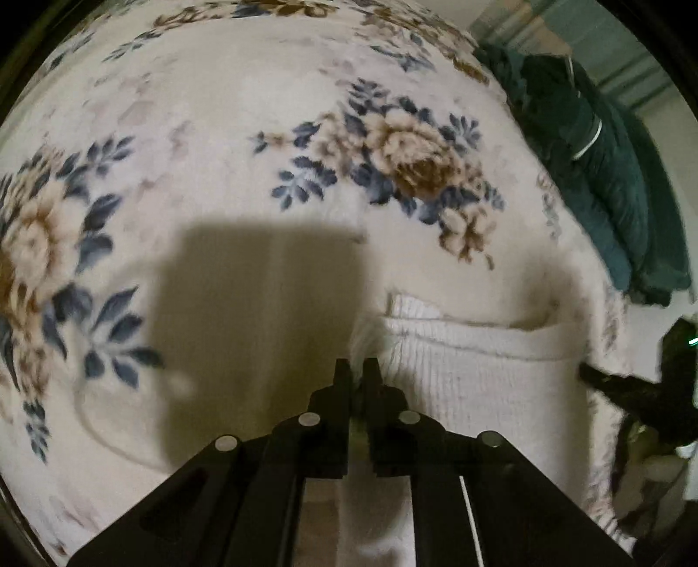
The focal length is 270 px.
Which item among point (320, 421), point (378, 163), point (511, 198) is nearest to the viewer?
point (320, 421)

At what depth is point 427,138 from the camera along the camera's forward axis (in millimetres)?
213

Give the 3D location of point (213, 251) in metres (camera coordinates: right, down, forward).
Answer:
(-0.067, -0.020, 0.117)

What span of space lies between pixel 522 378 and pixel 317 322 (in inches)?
5.94

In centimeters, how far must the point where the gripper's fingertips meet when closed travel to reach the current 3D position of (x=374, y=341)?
2.1

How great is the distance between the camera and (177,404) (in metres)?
0.092

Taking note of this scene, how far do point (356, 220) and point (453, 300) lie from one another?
0.085 metres

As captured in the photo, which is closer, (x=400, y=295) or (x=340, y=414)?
(x=340, y=414)

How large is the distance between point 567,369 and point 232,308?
0.839 feet

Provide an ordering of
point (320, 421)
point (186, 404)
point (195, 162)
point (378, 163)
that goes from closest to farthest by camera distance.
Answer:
1. point (320, 421)
2. point (186, 404)
3. point (195, 162)
4. point (378, 163)

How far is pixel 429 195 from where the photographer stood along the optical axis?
0.195m

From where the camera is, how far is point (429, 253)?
0.178 m

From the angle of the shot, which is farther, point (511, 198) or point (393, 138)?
point (511, 198)

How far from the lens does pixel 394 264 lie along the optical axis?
0.164 meters

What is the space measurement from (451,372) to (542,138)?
0.428 meters

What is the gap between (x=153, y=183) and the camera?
0.108 metres

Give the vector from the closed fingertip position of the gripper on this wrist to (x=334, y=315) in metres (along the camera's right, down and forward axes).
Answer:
(-0.009, -0.023, 0.010)

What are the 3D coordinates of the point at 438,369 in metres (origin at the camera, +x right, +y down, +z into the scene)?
(0.050, 0.044, 0.147)

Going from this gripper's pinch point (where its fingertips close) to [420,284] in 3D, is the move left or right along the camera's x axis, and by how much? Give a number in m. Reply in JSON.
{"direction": "right", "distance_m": 0.045}

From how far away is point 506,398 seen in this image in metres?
0.150

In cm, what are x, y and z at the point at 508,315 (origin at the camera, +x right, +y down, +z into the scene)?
(13.3, 1.9, 20.0)

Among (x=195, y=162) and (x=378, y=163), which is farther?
(x=378, y=163)

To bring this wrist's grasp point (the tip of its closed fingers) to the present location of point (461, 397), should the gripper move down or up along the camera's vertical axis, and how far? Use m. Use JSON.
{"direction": "down", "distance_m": 0.027}

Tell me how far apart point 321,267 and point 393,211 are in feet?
0.221

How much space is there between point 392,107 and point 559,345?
0.262 meters

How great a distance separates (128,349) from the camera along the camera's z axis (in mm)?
87

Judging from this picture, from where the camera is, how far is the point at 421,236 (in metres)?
0.179
